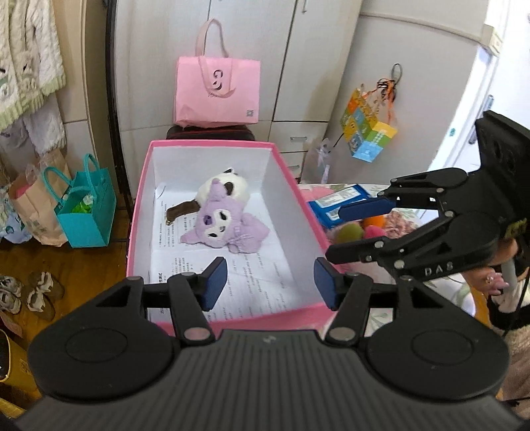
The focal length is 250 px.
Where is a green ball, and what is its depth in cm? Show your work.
Pixel: (350, 232)
Endpoints: (335, 235), (363, 229)
Apparent size = √((363 − 335)² + (235 − 229)²) = 29 px
True size ≈ 4.9 cm
Distance from the camera = focal length × true size ÷ apparent size = 250 × 4.9 ÷ 29 = 42.2 cm
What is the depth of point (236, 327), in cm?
18.5
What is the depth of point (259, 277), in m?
0.335
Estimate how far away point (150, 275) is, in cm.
29.4
